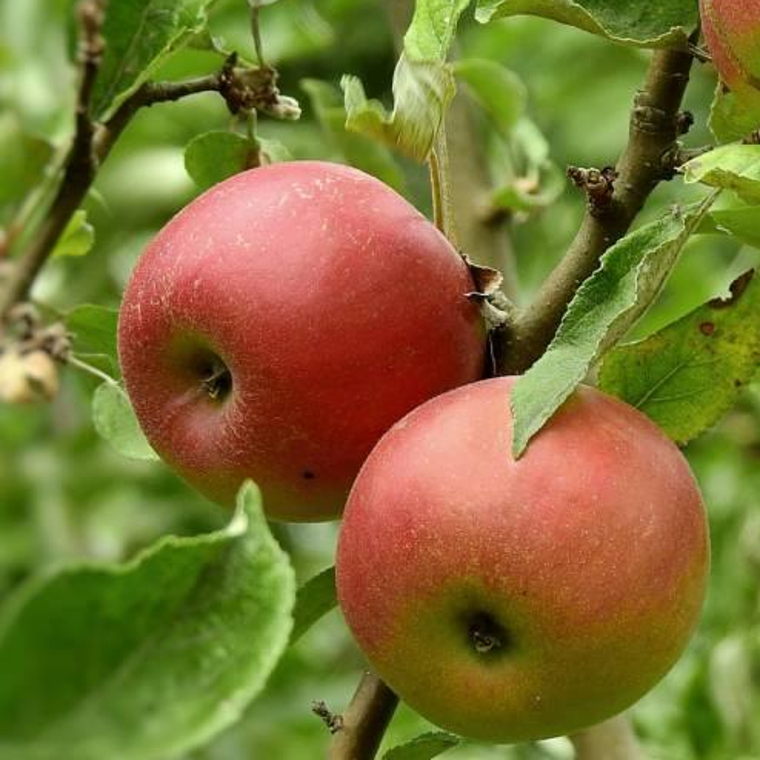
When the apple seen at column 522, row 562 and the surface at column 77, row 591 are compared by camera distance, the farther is the apple seen at column 522, row 562.
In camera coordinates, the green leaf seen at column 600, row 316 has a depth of 51.3 cm.
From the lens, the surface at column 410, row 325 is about 53.1 cm away.
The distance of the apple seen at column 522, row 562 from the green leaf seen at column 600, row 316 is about 5.3 cm.
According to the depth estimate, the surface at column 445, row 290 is 54.0 cm from the camera.
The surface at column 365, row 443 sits 53.5 cm from the camera.
